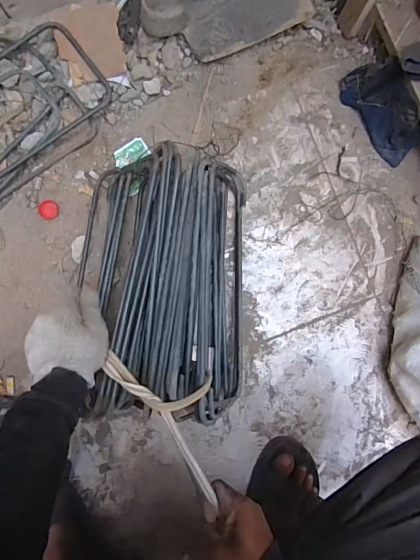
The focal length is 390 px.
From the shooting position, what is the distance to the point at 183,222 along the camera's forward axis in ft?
1.75

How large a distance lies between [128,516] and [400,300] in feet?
1.84

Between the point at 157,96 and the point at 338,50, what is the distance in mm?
325

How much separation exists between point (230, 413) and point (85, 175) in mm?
452

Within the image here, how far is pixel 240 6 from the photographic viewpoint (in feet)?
2.11

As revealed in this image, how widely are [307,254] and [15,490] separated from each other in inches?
20.14

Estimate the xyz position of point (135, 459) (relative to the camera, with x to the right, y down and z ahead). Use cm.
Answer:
(-11.9, 28.8, 62.6)

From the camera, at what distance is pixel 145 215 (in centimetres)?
53.4

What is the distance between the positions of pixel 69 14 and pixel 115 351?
534 mm

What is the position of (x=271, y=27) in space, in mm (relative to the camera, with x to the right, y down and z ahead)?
(101, -411, 641)

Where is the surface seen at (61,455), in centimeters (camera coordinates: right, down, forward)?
(-14.8, 17.6, 39.4)

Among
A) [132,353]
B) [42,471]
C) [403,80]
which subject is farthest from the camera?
[403,80]

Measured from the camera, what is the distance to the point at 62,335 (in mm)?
445

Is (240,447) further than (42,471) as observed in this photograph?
Yes

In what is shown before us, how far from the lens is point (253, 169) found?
0.66 meters

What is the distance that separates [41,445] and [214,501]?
0.19 m

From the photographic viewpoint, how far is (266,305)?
650mm

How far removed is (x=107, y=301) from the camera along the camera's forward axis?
1.918 ft

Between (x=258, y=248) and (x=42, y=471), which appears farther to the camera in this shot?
(x=258, y=248)

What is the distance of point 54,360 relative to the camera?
0.44m

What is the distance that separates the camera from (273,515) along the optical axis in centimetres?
58.2

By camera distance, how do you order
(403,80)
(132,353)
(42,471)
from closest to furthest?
(42,471) < (132,353) < (403,80)
